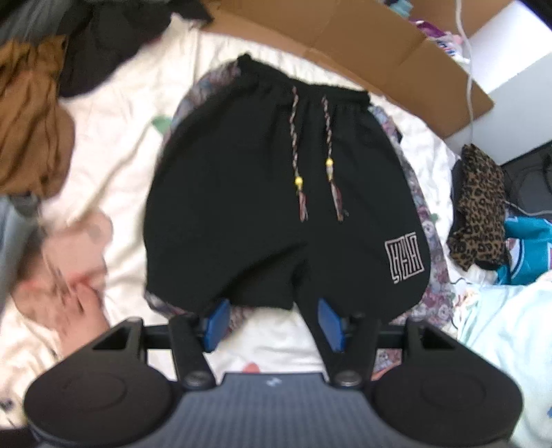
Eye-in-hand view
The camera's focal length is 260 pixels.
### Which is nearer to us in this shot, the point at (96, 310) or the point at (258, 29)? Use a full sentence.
The nearer to the camera, of the point at (96, 310) and the point at (258, 29), is the point at (96, 310).

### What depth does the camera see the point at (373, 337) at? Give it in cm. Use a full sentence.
The photo places the point at (373, 337) at a depth of 8.1 cm.

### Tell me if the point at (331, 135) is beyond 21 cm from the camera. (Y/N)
Y.

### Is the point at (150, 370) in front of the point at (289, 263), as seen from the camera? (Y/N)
Y.

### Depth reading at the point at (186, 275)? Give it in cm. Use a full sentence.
The camera depth at the point at (186, 275) is 31.0 cm.

